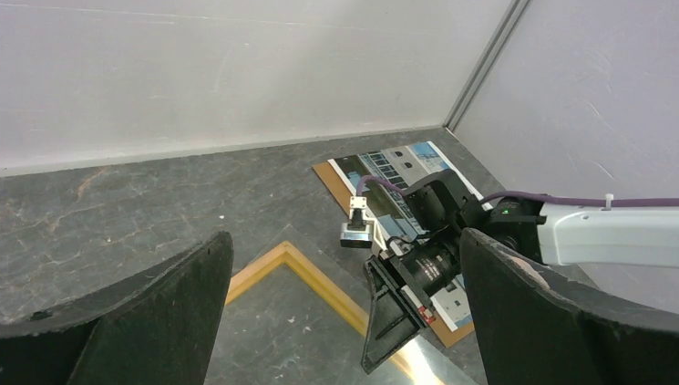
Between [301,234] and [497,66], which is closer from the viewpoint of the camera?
[301,234]

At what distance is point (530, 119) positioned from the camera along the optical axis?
0.872 m

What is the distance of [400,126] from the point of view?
97.1 centimetres

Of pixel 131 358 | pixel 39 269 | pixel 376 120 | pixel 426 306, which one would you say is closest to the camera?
pixel 131 358

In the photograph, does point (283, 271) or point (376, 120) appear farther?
point (376, 120)

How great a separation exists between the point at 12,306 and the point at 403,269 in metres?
0.454

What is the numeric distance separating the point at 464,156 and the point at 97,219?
2.525 feet

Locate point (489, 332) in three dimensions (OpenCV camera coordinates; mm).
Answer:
(45, 42, 116)

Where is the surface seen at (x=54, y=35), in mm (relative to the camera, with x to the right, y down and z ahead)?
(-367, -203, 511)

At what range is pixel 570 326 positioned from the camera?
0.073 metres

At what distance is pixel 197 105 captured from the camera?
2.218 feet

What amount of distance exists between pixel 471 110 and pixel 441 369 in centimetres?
67.6

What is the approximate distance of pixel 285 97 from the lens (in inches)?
29.62

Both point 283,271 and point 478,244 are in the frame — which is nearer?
point 478,244

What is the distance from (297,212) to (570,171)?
57.9 cm

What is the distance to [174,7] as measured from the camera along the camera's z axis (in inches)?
21.76

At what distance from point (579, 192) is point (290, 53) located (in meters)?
0.645

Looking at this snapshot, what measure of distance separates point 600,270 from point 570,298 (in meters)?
0.865

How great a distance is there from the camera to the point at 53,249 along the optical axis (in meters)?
0.522

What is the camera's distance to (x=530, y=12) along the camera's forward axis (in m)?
0.833

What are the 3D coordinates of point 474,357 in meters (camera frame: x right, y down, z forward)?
(0.201, 0.245, 0.580)

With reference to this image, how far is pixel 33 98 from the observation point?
551 mm

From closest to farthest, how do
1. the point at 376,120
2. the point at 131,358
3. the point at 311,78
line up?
the point at 131,358 → the point at 311,78 → the point at 376,120
